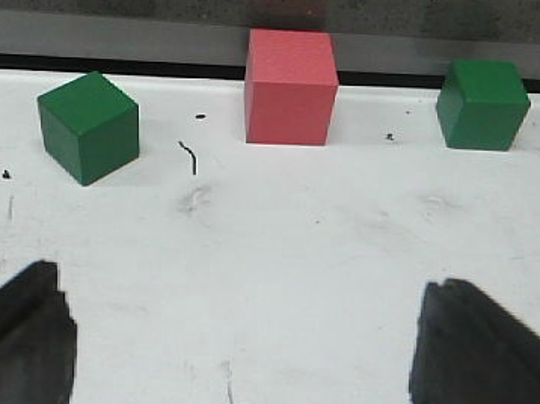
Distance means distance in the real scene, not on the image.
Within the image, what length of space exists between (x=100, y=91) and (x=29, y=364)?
0.412 m

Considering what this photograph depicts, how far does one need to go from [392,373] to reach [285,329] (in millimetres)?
66

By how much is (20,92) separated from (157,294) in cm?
21.0

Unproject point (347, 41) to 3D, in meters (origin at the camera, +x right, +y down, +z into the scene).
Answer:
(0.060, -0.125, 0.568)

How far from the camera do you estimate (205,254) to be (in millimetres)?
473

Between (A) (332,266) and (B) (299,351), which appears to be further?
(A) (332,266)

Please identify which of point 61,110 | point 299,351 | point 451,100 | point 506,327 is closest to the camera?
point 506,327

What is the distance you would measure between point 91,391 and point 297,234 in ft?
0.541

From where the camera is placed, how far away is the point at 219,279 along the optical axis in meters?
0.461

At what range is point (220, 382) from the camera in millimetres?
416

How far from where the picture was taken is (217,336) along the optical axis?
1.424 feet

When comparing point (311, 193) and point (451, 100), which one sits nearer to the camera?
point (311, 193)

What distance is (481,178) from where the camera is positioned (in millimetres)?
546

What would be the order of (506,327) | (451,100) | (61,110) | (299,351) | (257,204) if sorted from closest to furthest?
(506,327)
(299,351)
(61,110)
(257,204)
(451,100)

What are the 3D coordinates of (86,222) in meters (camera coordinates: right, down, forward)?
(-0.119, 0.013, 0.479)

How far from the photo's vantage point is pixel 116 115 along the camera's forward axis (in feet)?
1.571

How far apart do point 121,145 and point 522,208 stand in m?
0.285

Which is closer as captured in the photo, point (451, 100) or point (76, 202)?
point (76, 202)

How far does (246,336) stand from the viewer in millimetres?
436

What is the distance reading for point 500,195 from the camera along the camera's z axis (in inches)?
21.14

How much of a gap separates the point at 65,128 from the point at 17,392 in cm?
39.3

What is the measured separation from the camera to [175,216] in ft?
1.611

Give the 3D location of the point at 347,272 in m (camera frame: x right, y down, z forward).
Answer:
(0.049, 0.044, 0.476)
